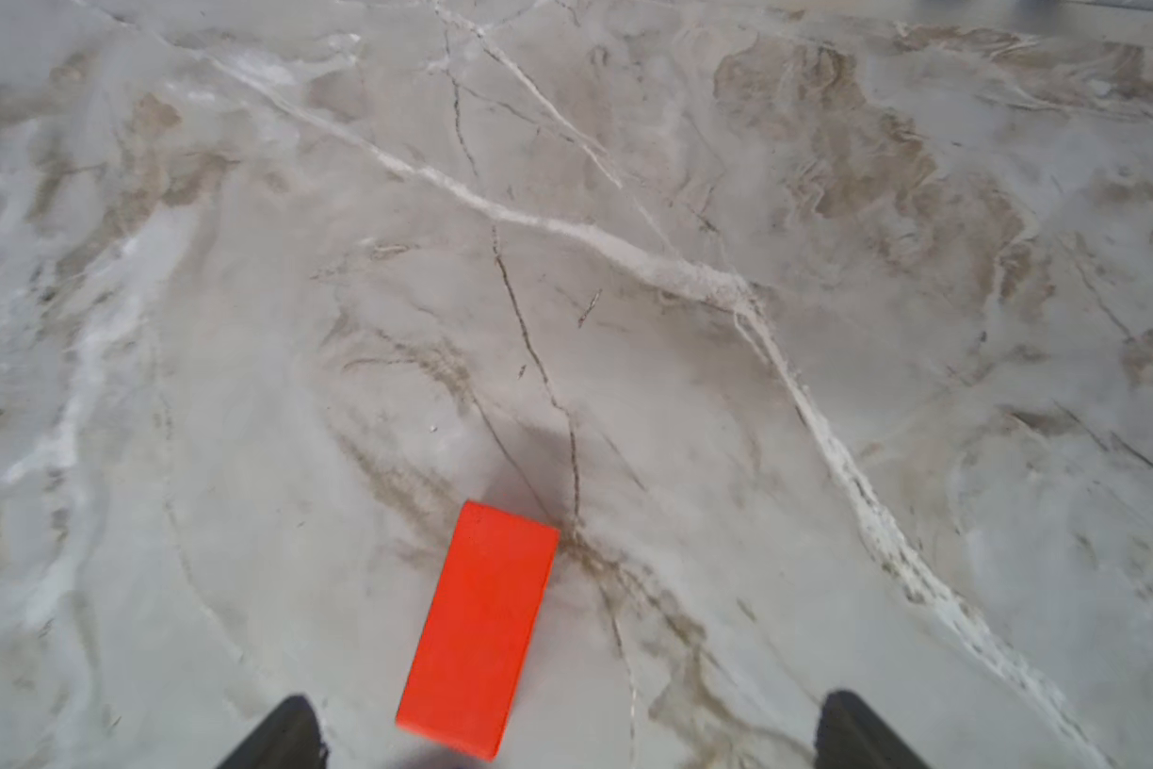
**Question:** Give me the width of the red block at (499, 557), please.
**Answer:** Around 0.029 metres across.

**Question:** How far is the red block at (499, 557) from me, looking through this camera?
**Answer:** It's 0.183 metres away.

